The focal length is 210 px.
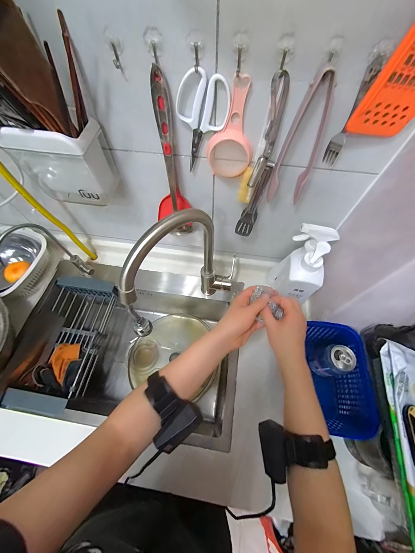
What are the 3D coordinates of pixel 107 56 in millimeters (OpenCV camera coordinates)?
(-143, -315, 306)

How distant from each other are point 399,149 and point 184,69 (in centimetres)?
36.2

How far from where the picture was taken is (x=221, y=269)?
2.383ft

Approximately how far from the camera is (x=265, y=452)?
0.318 meters

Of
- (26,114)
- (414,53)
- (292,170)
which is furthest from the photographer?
(292,170)

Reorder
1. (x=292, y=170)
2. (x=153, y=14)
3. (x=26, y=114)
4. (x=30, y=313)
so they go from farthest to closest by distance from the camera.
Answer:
(x=30, y=313)
(x=292, y=170)
(x=26, y=114)
(x=153, y=14)

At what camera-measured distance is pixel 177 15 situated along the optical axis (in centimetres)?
26.4

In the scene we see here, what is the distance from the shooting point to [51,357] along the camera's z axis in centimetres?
63.8

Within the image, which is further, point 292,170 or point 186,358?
point 292,170

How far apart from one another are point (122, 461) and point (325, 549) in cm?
25.5

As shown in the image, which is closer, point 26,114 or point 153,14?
point 153,14

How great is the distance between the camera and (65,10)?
0.897 ft

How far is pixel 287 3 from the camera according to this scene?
258 millimetres

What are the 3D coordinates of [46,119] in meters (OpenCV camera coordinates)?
(-0.239, -0.232, 0.318)

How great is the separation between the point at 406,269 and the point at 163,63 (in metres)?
0.458

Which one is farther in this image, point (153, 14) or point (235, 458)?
point (235, 458)

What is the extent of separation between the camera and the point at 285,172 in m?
0.420

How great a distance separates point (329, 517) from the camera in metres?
0.255

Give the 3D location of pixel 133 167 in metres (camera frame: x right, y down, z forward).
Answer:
(-0.159, -0.234, 0.462)

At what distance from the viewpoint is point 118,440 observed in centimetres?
27.8

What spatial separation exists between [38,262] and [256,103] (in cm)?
71.0

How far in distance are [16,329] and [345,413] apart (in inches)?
36.00

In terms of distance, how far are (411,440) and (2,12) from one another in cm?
77.8
